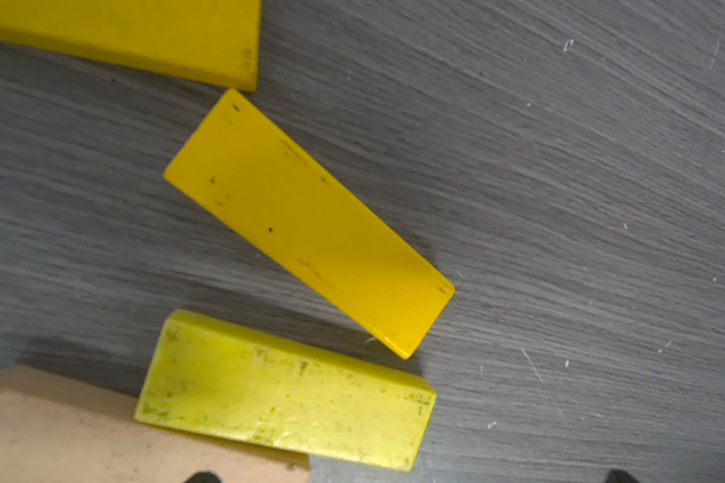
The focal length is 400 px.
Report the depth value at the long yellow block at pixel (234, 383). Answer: 0.119 m
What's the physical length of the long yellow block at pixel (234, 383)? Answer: 0.088 m
